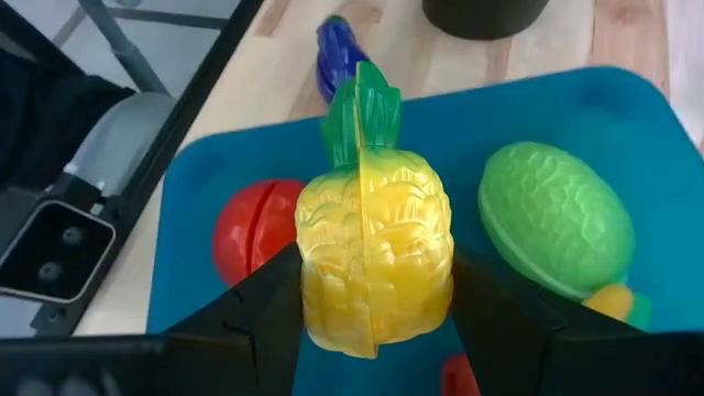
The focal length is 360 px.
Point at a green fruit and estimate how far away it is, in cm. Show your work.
Position in the image: (556, 220)
Endpoints: (509, 263), (597, 175)
Span in the image = √((597 - 509)² + (263 - 175)²) = 124 px
Actual span ≈ 4.7 cm
Depth = focal length · actual span / span in the image = 360 · 4.7 / 124 = 13.6 cm
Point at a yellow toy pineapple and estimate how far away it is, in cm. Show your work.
Position in the image: (372, 209)
Endpoints: (296, 216), (447, 203)
Span in the image = √((447 - 296)² + (216 - 203)²) = 152 px
Actual span ≈ 4.0 cm
Depth = focal length · actual span / span in the image = 360 · 4.0 / 152 = 9.5 cm
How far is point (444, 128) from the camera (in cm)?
15.2
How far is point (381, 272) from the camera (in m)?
0.086
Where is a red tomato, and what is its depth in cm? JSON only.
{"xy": [255, 227], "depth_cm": 13.9}
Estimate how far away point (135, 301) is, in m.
0.190
